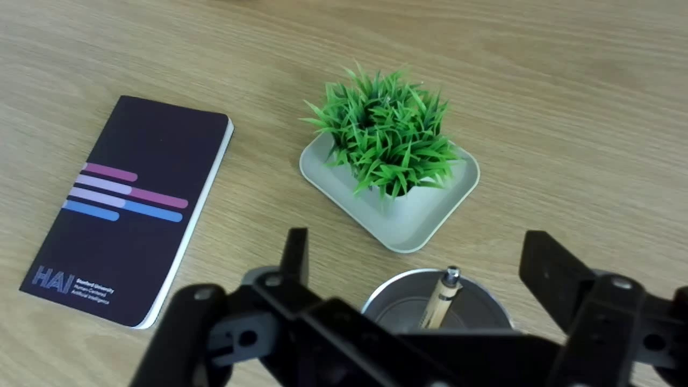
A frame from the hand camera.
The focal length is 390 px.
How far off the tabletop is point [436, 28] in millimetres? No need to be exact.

About 0 mm

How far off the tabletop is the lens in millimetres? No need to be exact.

About 330 mm

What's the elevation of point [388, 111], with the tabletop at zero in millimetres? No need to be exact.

About 89 mm

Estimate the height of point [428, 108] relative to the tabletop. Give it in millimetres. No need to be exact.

About 85 mm

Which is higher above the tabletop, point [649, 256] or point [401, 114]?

Point [401, 114]

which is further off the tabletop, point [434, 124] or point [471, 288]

Point [471, 288]

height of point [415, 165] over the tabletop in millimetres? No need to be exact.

About 72 mm

